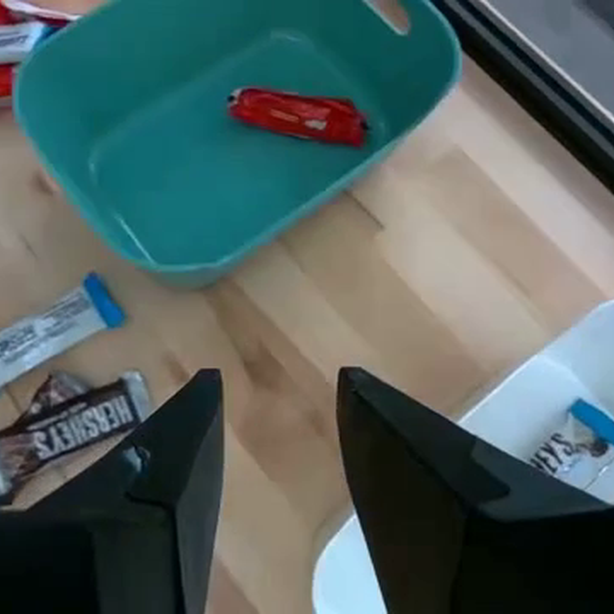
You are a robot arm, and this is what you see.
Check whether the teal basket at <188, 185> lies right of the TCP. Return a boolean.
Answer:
False
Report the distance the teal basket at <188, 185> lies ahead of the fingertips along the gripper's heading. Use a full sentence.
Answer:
The axial distance from the jaws to the teal basket at <188, 185> is 24.6 cm.
